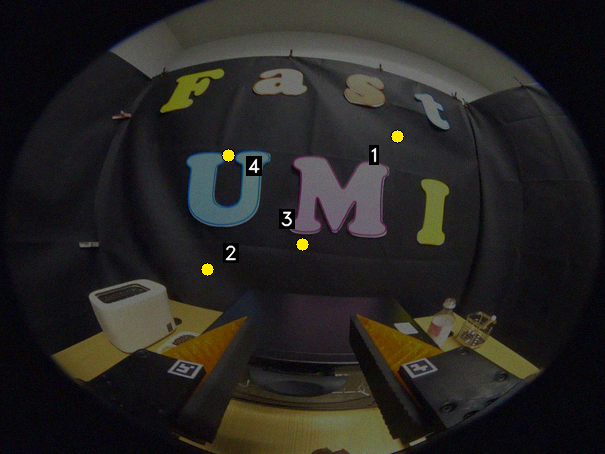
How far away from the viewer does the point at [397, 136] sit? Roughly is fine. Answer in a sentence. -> From the viewpoint of this photo, the point at [397, 136] is 75 cm away.
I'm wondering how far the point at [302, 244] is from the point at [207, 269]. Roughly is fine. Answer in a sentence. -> Taking depth into account, the point at [207, 269] and the point at [302, 244] are 36 cm apart.
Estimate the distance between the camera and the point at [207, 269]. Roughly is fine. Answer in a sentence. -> From the viewpoint of this photo, the point at [207, 269] is 69 cm away.
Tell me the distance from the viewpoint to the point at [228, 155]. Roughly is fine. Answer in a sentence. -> Relative to the camera, the point at [228, 155] sits at a depth of 71 cm.
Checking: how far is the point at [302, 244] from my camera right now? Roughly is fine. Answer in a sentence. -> The point at [302, 244] lies at roughly 72 cm from the camera.
